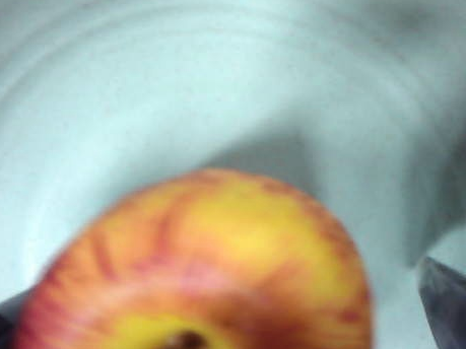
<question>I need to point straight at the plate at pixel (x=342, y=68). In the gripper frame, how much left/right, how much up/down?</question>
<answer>It's 2.1 cm to the right and 5.7 cm up.</answer>
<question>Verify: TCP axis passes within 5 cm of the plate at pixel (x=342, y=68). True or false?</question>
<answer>False.</answer>
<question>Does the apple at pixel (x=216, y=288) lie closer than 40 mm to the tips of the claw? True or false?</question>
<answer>False.</answer>
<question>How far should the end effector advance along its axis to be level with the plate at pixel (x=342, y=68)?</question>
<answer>0.9 cm in the pointing direction.</answer>
